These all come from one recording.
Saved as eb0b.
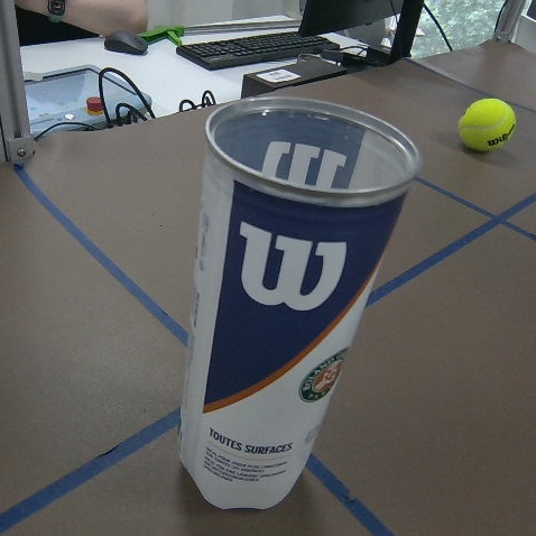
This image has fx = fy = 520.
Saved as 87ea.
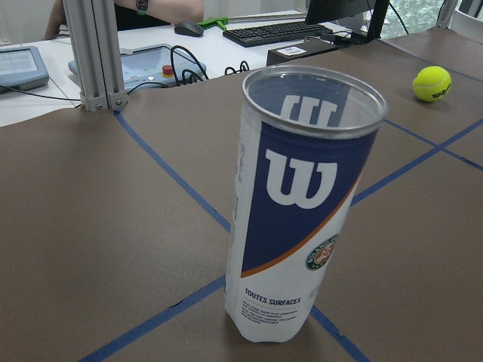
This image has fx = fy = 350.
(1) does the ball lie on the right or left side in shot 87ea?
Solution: Right
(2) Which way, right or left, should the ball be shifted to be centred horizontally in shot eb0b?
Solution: Left
